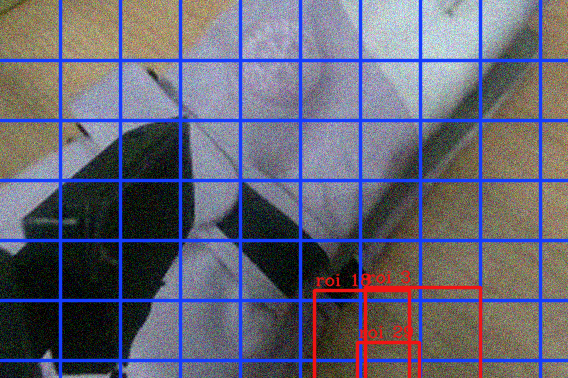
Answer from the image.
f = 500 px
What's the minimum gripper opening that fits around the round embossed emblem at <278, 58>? Roughly 2.8 cm.
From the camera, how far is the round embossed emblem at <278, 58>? Estimated at 16.0 cm.
